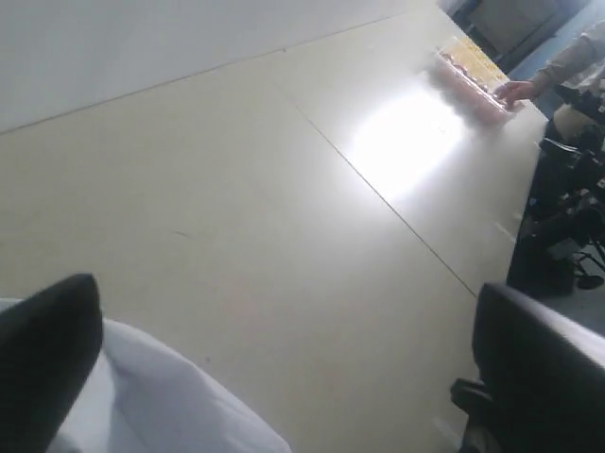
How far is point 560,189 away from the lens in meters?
1.365

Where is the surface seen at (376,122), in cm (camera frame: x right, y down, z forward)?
(17.1, -18.8, 104.6)

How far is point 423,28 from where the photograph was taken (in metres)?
1.618

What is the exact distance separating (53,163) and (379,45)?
3.287 feet

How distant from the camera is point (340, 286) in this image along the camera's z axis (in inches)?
27.11

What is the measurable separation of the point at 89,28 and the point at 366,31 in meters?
0.958

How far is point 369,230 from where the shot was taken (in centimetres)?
80.4

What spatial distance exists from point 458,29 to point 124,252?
1.750 meters

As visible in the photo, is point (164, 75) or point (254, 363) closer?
point (254, 363)

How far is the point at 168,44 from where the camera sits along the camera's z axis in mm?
638

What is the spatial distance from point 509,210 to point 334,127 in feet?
1.796

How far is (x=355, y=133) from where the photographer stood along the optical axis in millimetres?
966

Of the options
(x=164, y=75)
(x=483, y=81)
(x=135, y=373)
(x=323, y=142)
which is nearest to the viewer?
(x=135, y=373)

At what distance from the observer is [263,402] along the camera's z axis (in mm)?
518

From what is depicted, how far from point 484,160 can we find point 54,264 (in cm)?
110.0

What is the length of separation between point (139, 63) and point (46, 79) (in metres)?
0.139

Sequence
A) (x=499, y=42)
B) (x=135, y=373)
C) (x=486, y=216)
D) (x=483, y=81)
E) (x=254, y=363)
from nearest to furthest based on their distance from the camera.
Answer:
1. (x=135, y=373)
2. (x=254, y=363)
3. (x=486, y=216)
4. (x=483, y=81)
5. (x=499, y=42)

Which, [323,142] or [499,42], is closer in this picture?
[323,142]

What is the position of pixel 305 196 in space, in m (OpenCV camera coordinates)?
(0.009, -0.015, 0.759)

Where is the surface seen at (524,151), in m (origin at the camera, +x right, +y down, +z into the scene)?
(0.709, -0.173, 1.488)

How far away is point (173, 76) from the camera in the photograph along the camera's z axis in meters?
0.725

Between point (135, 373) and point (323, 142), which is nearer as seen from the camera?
point (135, 373)

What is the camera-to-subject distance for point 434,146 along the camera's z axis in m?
1.143
